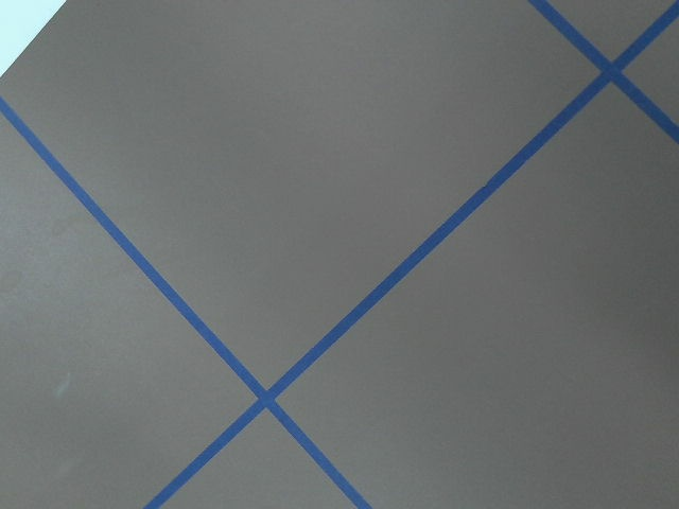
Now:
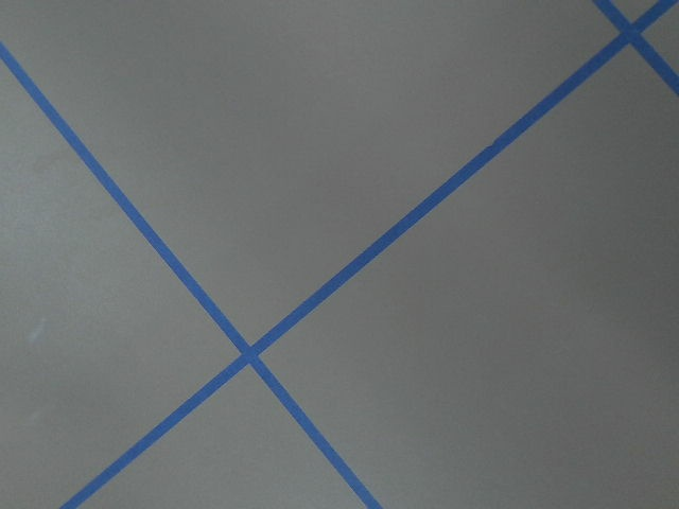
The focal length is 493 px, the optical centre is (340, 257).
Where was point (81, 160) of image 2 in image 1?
[97, 222]
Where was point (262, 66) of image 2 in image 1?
[263, 123]
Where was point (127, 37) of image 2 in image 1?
[134, 104]
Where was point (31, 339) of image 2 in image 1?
[58, 394]
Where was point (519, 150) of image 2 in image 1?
[512, 188]
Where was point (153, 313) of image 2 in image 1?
[172, 363]
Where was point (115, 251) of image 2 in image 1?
[133, 306]
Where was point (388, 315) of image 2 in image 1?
[397, 353]
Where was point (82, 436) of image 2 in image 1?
[110, 485]
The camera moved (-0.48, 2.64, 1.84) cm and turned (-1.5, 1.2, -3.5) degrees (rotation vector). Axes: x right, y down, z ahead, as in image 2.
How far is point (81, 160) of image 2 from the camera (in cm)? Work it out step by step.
Same point in image 1: (97, 222)
Lens distortion: small
Without the rotation = (97, 222) rotated by (1.5, -1.2, 3.5) degrees = (86, 193)
Parallax in y = 193 − 160 = 33 px
Pixels from centre = 193 − 257 = -64 px
Depth = (focal length × move down − pixels from centre × move ahead) ÷ parallax = (493 × 2.64 − (-64) × 1.84) ÷ 33 = (1301.52 − (-117.76)) ÷ 33 = 1419.28 ÷ 33 = 43.0 cm
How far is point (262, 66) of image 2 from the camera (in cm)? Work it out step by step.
Same point in image 1: (263, 123)
Lens distortion: small
Without the rotation = (263, 123) rotated by (1.5, -1.2, 3.5) degrees = (261, 104)
Parallax in y = 104 − 66 = 38 px
Pixels from centre = 104 − 257 = -153 px
Depth = (focal length × move down − pixels from centre × move ahead) ÷ parallax = (493 × 2.64 − (-153) × 1.84) ÷ 38 = (1301.52 − (-281.52)) ÷ 38 = 1583.04 ÷ 38 = 41.7 cm
